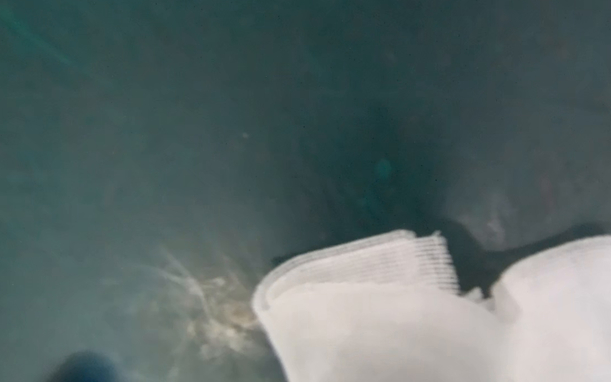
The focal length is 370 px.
distance camera the surface at 132,65
In cm, please. Reply in plain English. Answer: About 8.0 cm from the camera.
Find the depth of the surface at 172,28. In cm, please. Reply in plain English. Answer: Roughly 7.7 cm from the viewpoint.
So how far away from us is the surface at 141,29 in this picture in cm? Reply in plain English. Answer: Its depth is about 7.8 cm.
What depth would a depth sensor at the camera report for the surface at 13,20 in cm? Reply in plain English. Answer: Roughly 8.1 cm from the viewpoint.
